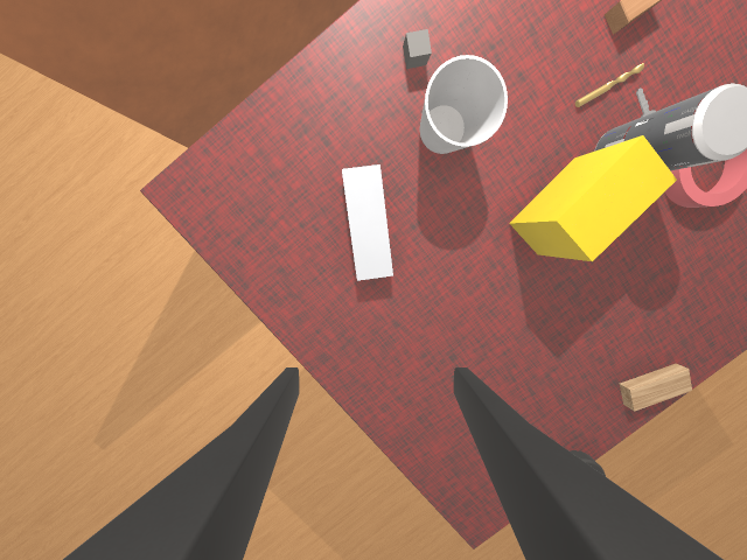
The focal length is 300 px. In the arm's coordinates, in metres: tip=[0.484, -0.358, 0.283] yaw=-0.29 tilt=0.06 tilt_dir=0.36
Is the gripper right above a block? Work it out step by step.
Block: at (368, 222)
Spot straight below the gripper: (362, 286)
Error right in the picture ≈ 0.007 m
Error up in the picture ≈ 0.082 m
Picture right, in the arm's axes = (cos(yaw), sin(yaw)) = (cos(-0.29), sin(-0.29)) = (0.958, -0.286)
Picture up, in the arm's axes = (-sin(yaw), cos(yaw)) = (0.286, 0.958)
Move = error right × picture right + error up × picture up = 0.007 × (0.958, -0.286) + 0.082 × (0.286, 0.958) = (0.030, 0.077) m
New position = tip + move = (0.484, -0.358) + (0.030, 0.077) = (0.514, -0.281) m
Distance to move = √(0.030² + 0.077²) = 0.083 m
Lined up (within 0.02 m)? 0.083 ≥ 0.02, so no
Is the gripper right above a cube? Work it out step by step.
Cube: at (417, 48)
Spot straight below the gripper: (362, 286)
Error right in the picture ≈ 0.061 m
Error up in the picture ≈ 0.273 m
Picture right, in the arm's axes = (cos(yaw), sin(yaw)) = (cos(-0.29), sin(-0.29)) = (0.958, -0.286)
Picture up, in the arm's axes = (-sin(yaw), cos(yaw)) = (0.286, 0.958)
Move = error right × picture right + error up × picture up = 0.061 × (0.958, -0.286) + 0.273 × (0.286, 0.958) = (0.137, 0.244) m
New position = tip + move = (0.484, -0.358) + (0.137, 0.244) = (0.621, -0.114) m
Distance to move = √(0.137² + 0.244²) = 0.280 m
Lined up (within 0.02 m)? 0.280 ≥ 0.02, so no
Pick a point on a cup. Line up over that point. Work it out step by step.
Cup: at (462, 104)
Spot straight below the gripper: (362, 286)
Error right in the picture ≈ 0.118 m
Error up in the picture ≈ 0.220 m
Picture right, in the arm's axes = (cos(yaw), sin(yaw)) = (cos(-0.29), sin(-0.29)) = (0.958, -0.286)
Picture up, in the arm's axes = (-sin(yaw), cos(yaw)) = (0.286, 0.958)
Move = error right × picture right + error up × picture up = 0.118 × (0.958, -0.286) + 0.220 × (0.286, 0.958) = (0.176, 0.177) m
New position = tip + move = (0.484, -0.358) + (0.176, 0.177) = (0.660, -0.181) m
Distance to move = √(0.176² + 0.177²) = 0.250 m
Already lined up (within 0.02 m)? 0.250 ≥ 0.02, so no
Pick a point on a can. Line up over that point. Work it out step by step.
Can: at (692, 128)
Spot straight below the gripper: (362, 286)
Error right in the picture ≈ 0.299 m
Error up in the picture ≈ 0.166 m
Picture right, in the arm's axes = (cos(yaw), sin(yaw)) = (cos(-0.29), sin(-0.29)) = (0.958, -0.286)
Picture up, in the arm's axes = (-sin(yaw), cos(yaw)) = (0.286, 0.958)
Move = error right × picture right + error up × picture up = 0.299 × (0.958, -0.286) + 0.166 × (0.286, 0.958) = (0.334, 0.074) m
New position = tip + move = (0.484, -0.358) + (0.334, 0.074) = (0.818, -0.284) m
Distance to move = √(0.334² + 0.074²) = 0.342 m
Already lined up (within 0.02 m)? 0.342 ≥ 0.02, so no
